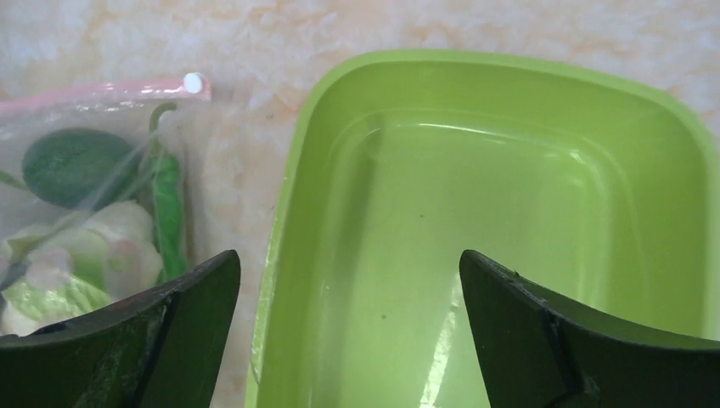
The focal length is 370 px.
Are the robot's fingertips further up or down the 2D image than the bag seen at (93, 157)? In the 2D image, the robot's fingertips appear further down.
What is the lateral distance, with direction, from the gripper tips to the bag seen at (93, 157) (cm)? It's 21 cm to the left.
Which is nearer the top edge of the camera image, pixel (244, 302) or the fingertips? The fingertips are closer to the top edge than pixel (244, 302).
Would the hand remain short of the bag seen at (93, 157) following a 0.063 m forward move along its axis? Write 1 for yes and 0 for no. 1
